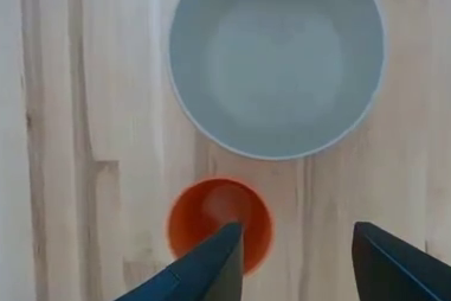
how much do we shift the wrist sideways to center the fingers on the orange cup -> left: 0.050 m
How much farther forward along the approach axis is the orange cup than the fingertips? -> roughly 0.226 m
